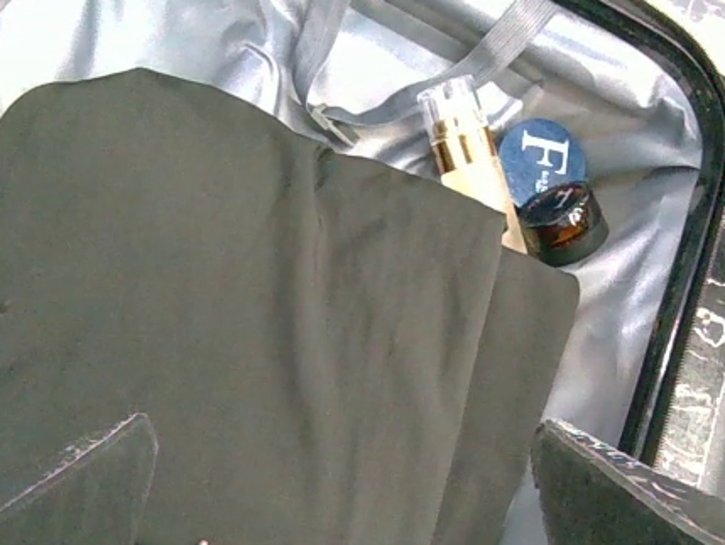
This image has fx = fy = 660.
### To push the luggage at (212, 12) off the farther of the photo's left and right edges, which side of it do I poke, right or left?
left

### Should a planner that only sees the right half of the picture be able to grasp the black garment at (154, 251)?
no

